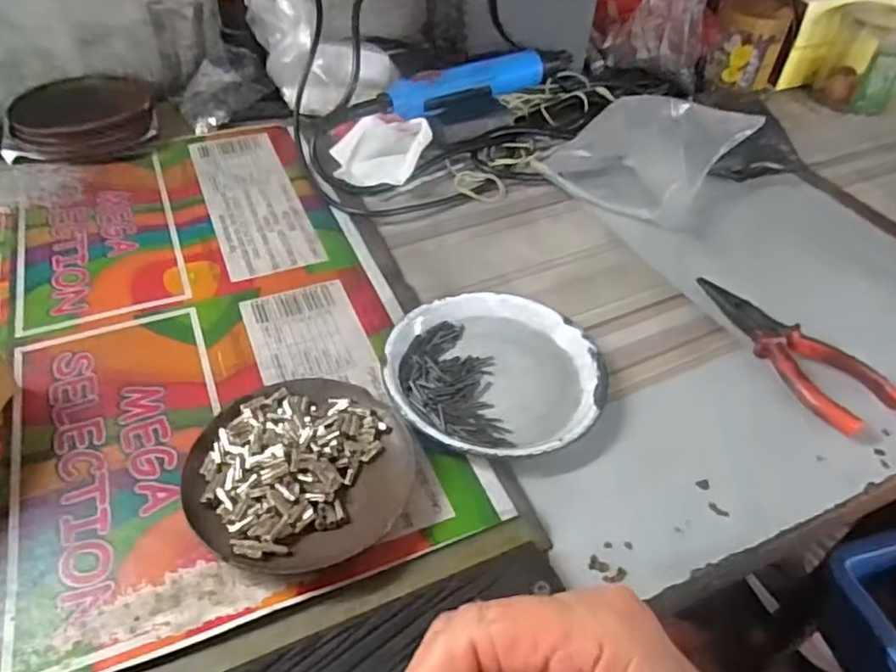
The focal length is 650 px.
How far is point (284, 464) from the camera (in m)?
0.330
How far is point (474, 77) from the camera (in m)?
0.606
